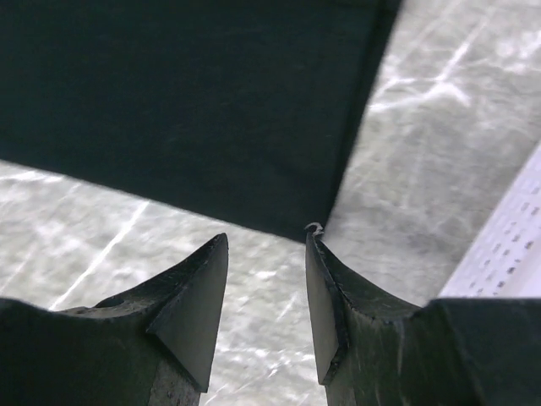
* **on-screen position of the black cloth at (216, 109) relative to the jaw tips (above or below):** above
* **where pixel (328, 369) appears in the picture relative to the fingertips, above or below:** below
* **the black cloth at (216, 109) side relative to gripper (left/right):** left
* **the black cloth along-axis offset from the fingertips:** 9.0 centimeters
